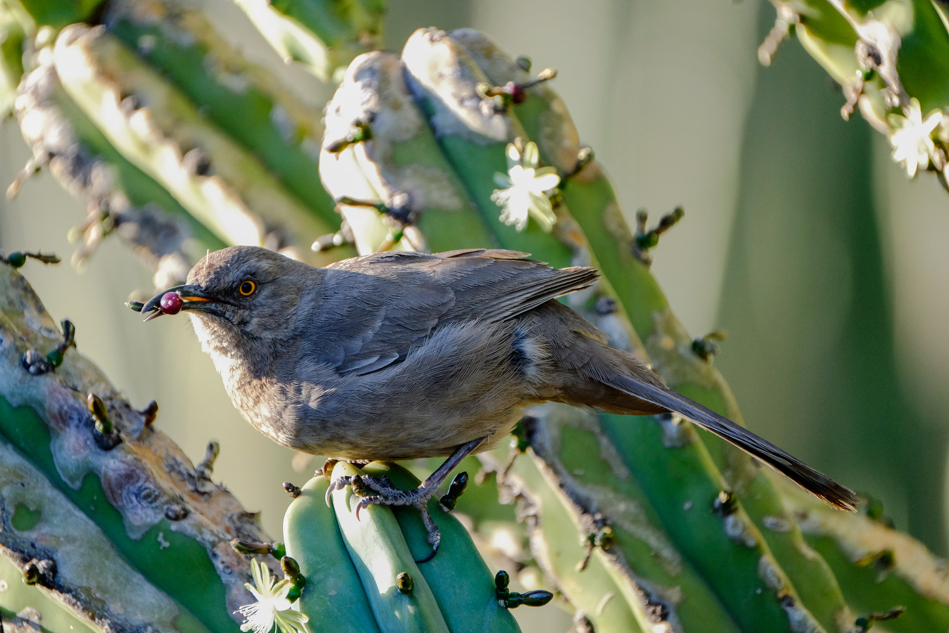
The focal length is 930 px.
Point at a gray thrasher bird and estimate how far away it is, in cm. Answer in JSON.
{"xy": [420, 360], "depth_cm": 31.6}
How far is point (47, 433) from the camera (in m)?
0.295
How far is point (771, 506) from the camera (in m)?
0.372
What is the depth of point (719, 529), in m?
0.339
